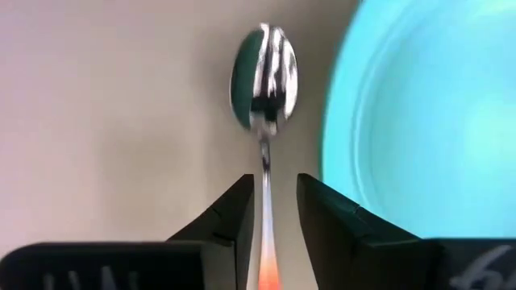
With respect to the gripper tips, the lateral displacement of the plate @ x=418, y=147 is 83 mm to the right.
The distance separating the spoon from the fingertips is 47 mm.
From the viewpoint of this photo, the plate is 152 mm away.
